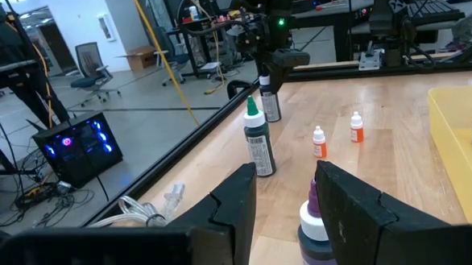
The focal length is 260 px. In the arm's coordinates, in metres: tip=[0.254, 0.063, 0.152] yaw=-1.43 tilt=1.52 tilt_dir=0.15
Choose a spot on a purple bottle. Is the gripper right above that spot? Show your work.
Purple bottle: at (312, 225)
Where the gripper would land: below the image
Offset right in the image ≈ 0.015 m
Offset up in the image ≈ 0.066 m
Image right, in the arm's axes = (cos(yaw), sin(yaw)) = (cos(-1.43), sin(-1.43)) = (0.140, -0.990)
Image up, in the arm's axes = (-sin(yaw), cos(yaw)) = (0.990, 0.140)
Move = offset right × image right + offset up × image up = 0.015 × (0.140, -0.990) + 0.066 × (0.990, 0.140) = (0.067, -0.006) m
New position = tip + move = (0.254, 0.063) + (0.067, -0.006) = (0.321, 0.057) m
Distance to move = √(0.067² + (-0.006)²) = 0.067 m
Lined up (within 0.02 m)? 0.067 ≥ 0.02, so no
